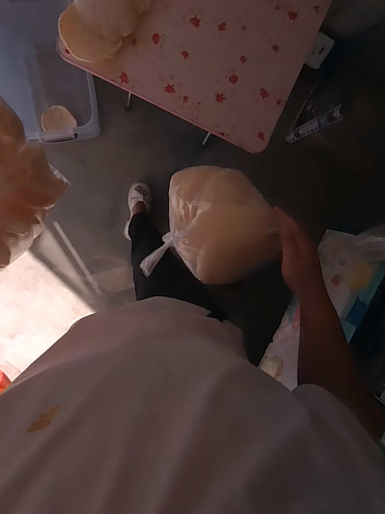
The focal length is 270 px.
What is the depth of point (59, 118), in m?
1.114
